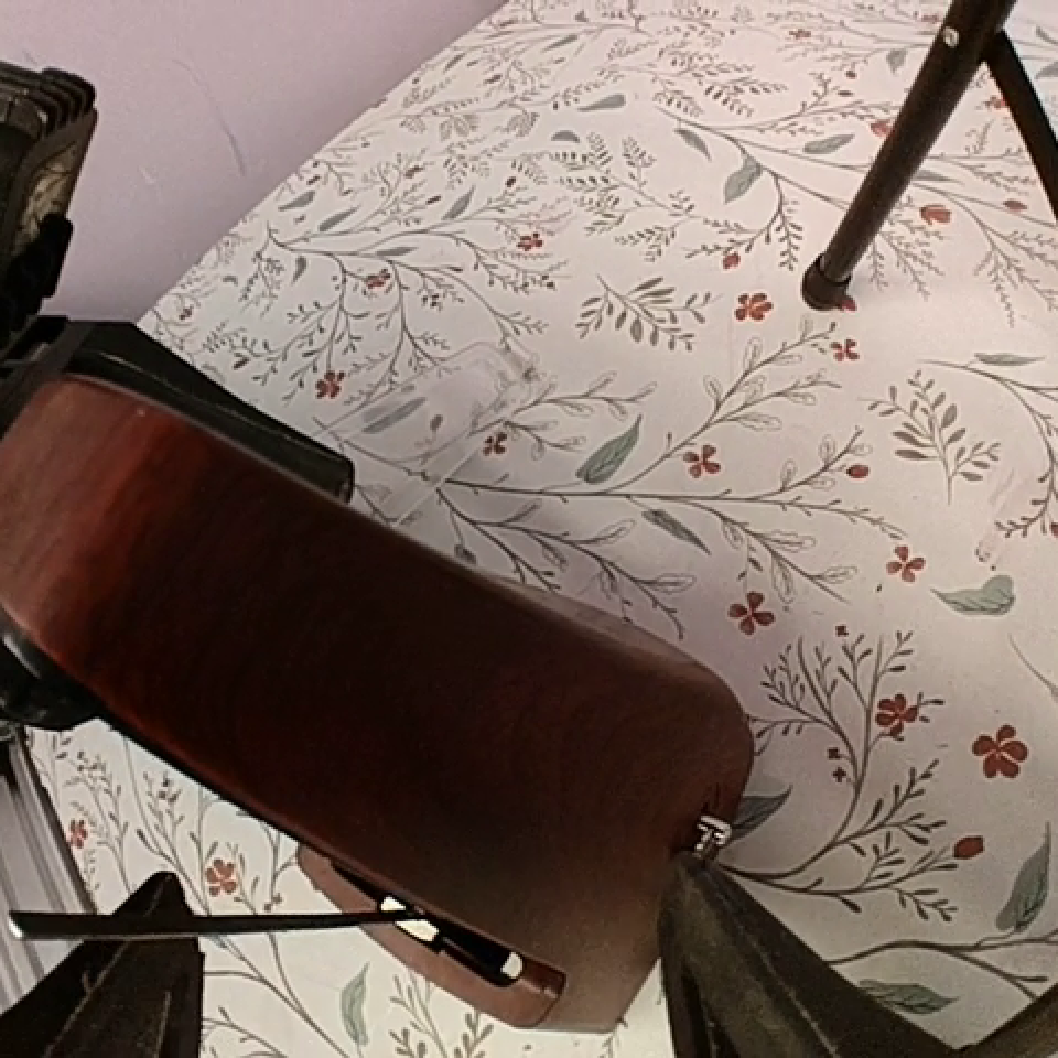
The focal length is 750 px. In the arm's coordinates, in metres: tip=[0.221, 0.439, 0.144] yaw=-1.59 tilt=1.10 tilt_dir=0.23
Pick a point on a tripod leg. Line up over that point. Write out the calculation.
Tripod leg: at (915, 133)
Spot straight below the gripper: (447, 912)
Gap right in the picture ≈ 0.138 m
Gap up in the picture ≈ 0.161 m
Picture right, in the arm's axes = (cos(yaw), sin(yaw)) = (cos(-1.59), sin(-1.59)) = (-0.019, -1.000)
Picture up, in the arm's axes = (-sin(yaw), cos(yaw)) = (1.000, -0.019)
Move = gap right × picture right + gap up × picture up = 0.138 × (-0.019, -1.000) + 0.161 × (1.000, -0.019) = (0.158, -0.141) m
Goal = tip + move = (0.221, 0.439) + (0.158, -0.141) = (0.379, 0.298) m
Distance to move = √(0.158² + (-0.141)²) = 0.212 m
Already lined up (within 0.02 m)? 0.212 ≥ 0.02, so no
